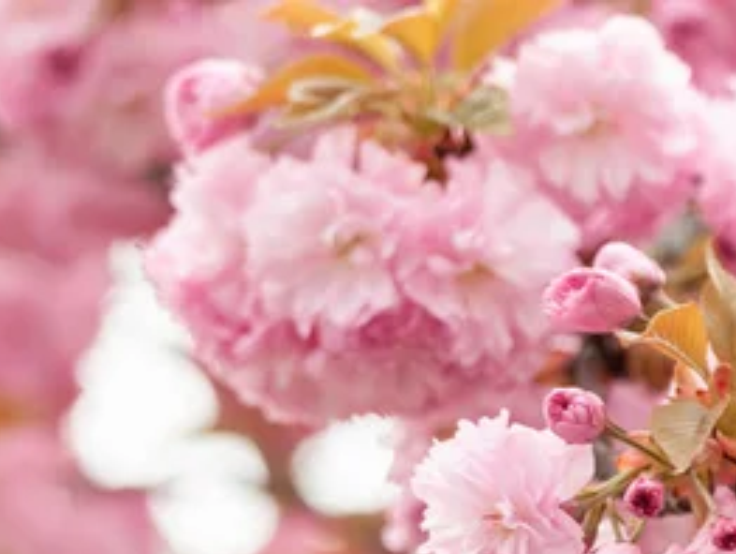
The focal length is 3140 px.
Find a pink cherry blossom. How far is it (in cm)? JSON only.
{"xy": [605, 125], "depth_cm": 74.8}
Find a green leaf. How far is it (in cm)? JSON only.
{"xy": [304, 77], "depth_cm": 75.2}
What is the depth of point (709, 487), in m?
0.66
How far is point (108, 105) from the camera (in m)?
0.97
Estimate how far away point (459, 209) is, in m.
0.73
